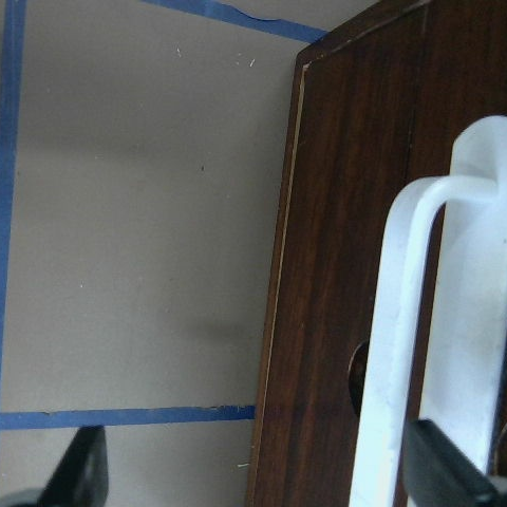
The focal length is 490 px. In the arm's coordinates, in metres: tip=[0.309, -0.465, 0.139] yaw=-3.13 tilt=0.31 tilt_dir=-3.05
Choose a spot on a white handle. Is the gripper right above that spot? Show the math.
White handle: pixel (484, 187)
Going straight down, the gripper lands at: (165, 335)
Gap right in the picture ≈ 0.069 m
Gap up in the picture ≈ 0.079 m
Picture right, in the arm's axes = (cos(yaw), sin(yaw)) = (cos(-3.13), sin(-3.13)) = (-1.000, -0.012)
Picture up, in the arm's axes = (-sin(yaw), cos(yaw)) = (0.012, -1.000)
Move = gap right × picture right + gap up × picture up = 0.069 × (-1.000, -0.012) + 0.079 × (0.012, -1.000) = (-0.068, -0.080) m
Goal = tip + move = (0.309, -0.465) + (-0.068, -0.080) = (0.241, -0.545) m
Length of the move = √((-0.068)² + (-0.080)²) = 0.105 m
Lined up (within 0.02 m)? 0.105 ≥ 0.02, so no
